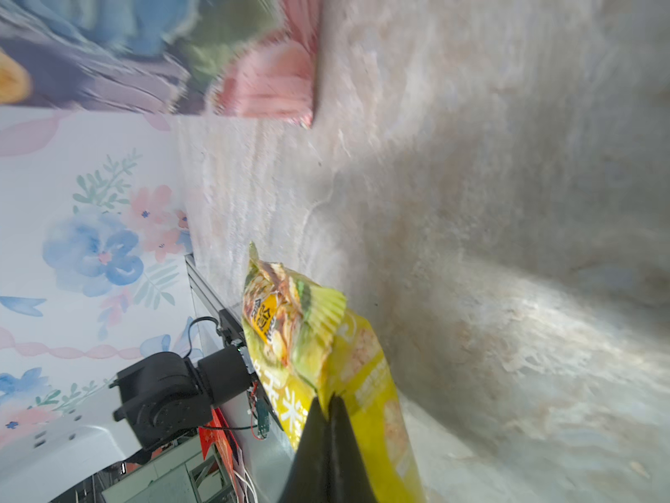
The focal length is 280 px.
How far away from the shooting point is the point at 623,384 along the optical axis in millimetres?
99

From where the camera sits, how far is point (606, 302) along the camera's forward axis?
0.318 ft

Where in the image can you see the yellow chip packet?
[318,332]

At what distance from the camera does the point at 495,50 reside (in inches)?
4.09

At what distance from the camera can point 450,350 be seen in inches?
5.84

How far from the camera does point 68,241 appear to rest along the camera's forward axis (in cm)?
46.9

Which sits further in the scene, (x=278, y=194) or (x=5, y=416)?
(x=5, y=416)

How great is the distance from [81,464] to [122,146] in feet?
1.434

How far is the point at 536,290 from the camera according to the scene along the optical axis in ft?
0.368

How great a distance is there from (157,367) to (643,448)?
0.393m

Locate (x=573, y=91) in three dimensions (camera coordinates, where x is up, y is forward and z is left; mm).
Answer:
(47, 91, -76)

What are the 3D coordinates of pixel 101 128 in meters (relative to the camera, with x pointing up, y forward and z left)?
(0.189, 0.454, 0.382)

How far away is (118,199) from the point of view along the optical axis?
0.498m

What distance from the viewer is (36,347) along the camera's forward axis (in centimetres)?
48.3

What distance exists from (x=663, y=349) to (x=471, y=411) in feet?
0.269

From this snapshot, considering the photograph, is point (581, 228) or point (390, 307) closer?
point (581, 228)

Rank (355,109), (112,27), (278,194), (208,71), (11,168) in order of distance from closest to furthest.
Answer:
(112,27) < (208,71) < (355,109) < (278,194) < (11,168)

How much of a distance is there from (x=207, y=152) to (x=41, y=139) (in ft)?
0.944
